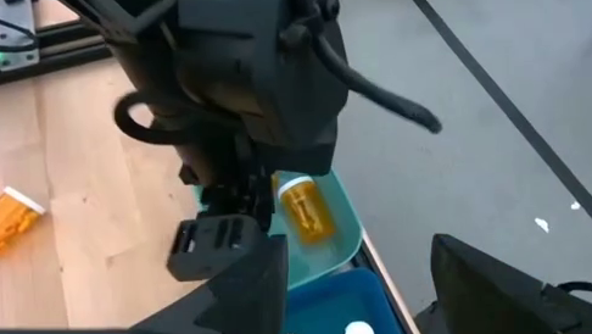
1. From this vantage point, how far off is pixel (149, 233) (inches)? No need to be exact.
18 in.
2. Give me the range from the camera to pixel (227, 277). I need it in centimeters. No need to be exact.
8 cm.
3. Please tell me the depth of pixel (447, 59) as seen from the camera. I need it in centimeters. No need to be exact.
180 cm.
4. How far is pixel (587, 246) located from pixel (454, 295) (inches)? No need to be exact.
63 in.
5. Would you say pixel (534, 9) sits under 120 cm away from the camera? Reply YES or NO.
NO.
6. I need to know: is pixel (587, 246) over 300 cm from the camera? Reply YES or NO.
NO.
